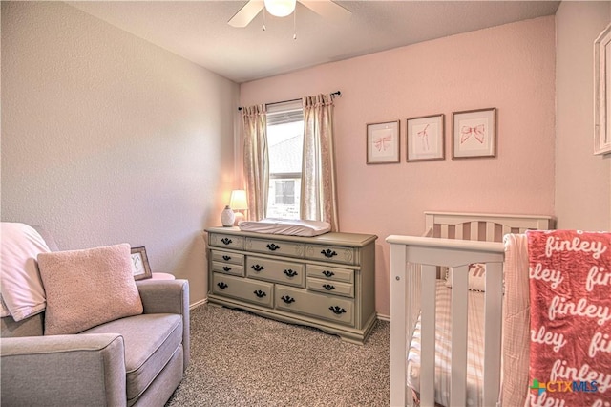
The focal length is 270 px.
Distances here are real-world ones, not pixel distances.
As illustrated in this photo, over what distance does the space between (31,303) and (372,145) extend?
257cm

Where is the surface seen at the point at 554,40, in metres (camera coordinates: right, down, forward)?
(1.79, -1.17, 1.96)

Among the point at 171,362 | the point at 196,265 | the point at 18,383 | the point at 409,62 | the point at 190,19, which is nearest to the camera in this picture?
the point at 18,383

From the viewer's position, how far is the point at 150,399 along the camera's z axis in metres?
1.32

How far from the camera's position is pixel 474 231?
7.14 feet

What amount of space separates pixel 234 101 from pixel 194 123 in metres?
0.68

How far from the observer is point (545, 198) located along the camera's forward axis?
6.64 feet

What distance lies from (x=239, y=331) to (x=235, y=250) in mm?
757

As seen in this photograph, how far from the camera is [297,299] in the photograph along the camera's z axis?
2426 mm

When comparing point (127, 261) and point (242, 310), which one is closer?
point (127, 261)

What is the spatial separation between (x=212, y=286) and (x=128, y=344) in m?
1.64

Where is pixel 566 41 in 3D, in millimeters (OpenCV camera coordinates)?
(1662, -1030, 1729)

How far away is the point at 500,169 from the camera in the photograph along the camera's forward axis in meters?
2.15

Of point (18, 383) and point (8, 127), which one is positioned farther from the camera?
point (8, 127)

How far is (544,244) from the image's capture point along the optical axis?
83 centimetres

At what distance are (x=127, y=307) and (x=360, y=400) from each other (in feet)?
4.72

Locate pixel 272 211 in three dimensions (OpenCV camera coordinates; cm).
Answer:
(-39, 10, 320)

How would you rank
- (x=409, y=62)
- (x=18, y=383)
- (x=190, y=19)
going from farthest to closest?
(x=409, y=62), (x=190, y=19), (x=18, y=383)

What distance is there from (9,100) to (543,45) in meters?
3.60

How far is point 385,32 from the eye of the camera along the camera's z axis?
2232 mm

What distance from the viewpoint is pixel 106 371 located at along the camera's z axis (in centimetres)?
104

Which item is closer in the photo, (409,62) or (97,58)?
(97,58)

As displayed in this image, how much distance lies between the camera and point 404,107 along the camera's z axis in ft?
8.08
